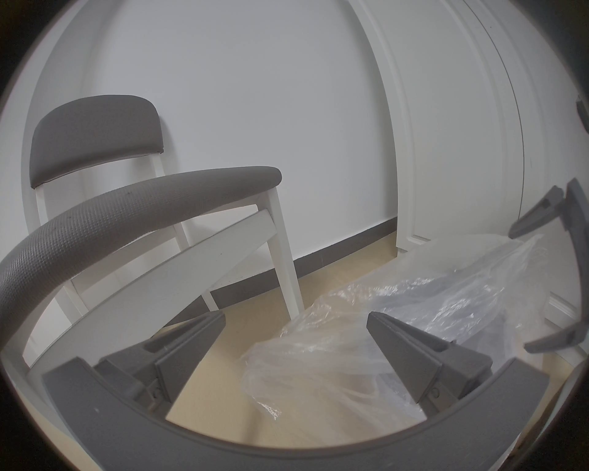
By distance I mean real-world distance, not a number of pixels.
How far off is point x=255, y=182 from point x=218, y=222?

about 40.2 centimetres

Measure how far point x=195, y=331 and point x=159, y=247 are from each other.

about 54.8 centimetres

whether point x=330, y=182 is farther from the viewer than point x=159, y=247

yep

